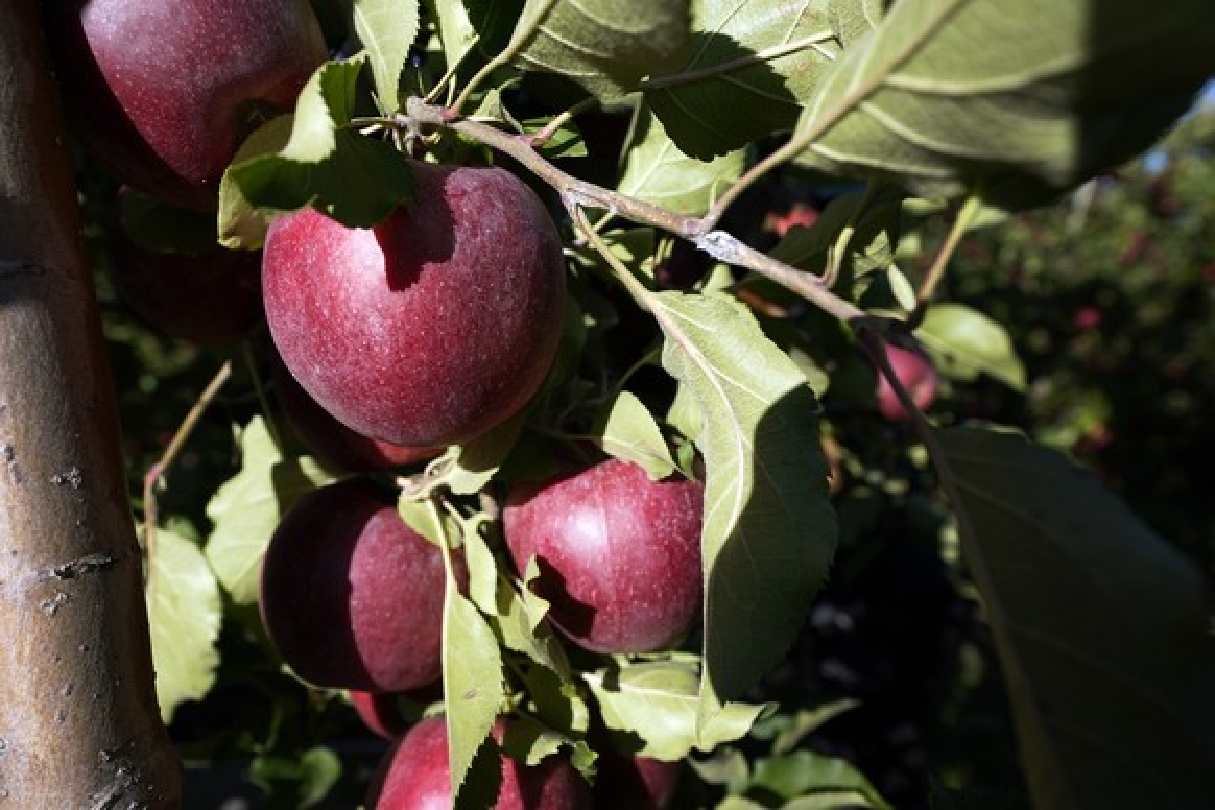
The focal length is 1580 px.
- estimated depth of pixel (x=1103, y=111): 32 centimeters
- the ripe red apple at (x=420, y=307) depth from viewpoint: 40 centimeters
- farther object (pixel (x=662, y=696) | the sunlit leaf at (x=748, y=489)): Pixel (x=662, y=696)
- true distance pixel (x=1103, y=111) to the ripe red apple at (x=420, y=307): 17 centimeters
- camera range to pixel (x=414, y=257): 40 centimeters
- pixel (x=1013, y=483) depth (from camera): 35 centimeters
